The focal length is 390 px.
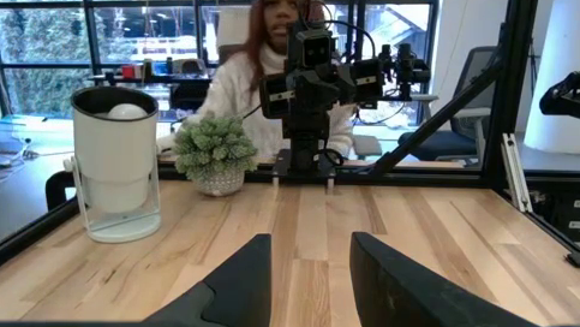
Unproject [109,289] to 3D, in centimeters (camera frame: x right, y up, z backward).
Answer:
(-20.2, -14.1, -42.2)

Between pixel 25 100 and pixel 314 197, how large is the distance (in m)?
4.996

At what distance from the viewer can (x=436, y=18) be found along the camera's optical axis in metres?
3.923

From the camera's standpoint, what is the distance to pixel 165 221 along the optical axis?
1.968ft

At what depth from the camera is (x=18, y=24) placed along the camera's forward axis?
428.6 centimetres

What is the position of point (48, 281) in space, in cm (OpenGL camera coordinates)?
(-27.9, -13.7, -43.2)

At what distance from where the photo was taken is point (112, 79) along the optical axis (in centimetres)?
404.9

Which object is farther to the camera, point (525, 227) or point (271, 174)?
point (271, 174)

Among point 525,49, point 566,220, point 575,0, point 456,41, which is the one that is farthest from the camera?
point 456,41

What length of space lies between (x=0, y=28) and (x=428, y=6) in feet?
15.154

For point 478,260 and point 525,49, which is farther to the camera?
point 525,49

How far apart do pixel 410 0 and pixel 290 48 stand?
3742 mm

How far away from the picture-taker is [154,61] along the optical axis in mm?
3906

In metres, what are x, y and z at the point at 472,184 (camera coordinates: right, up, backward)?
(0.362, -0.043, -0.778)

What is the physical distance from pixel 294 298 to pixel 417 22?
405.7 cm

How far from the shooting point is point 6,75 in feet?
14.567

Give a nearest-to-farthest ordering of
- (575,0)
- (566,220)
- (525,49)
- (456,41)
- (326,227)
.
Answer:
(326,227) → (525,49) → (566,220) → (575,0) → (456,41)

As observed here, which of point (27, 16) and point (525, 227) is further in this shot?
point (27, 16)

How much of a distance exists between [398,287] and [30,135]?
550.6cm

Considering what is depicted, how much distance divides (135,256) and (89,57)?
4497mm

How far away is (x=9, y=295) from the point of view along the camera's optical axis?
1.328 feet

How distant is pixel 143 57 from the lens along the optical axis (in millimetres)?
4213

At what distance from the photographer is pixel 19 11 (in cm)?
424.7
